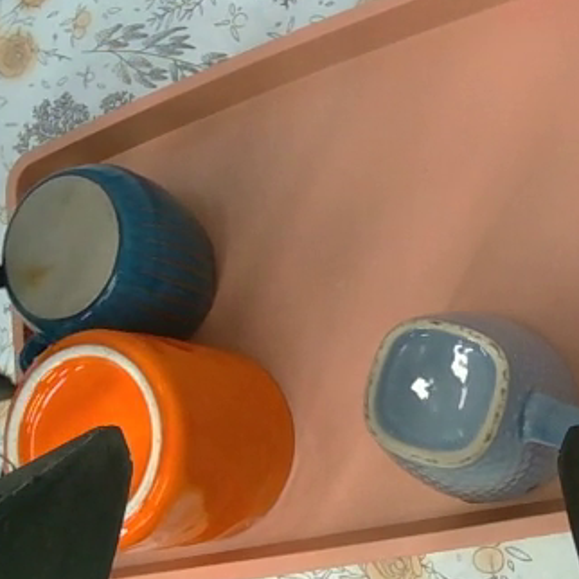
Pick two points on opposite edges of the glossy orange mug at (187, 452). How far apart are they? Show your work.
True span ≈ 11.4 cm
Opposite edges: (10, 417), (288, 473)
Apparent span = √((288 − 10)² + (473 − 417)²) = 284 px
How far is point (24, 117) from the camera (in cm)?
45.3
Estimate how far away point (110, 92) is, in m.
0.430
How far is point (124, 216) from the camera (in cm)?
32.1
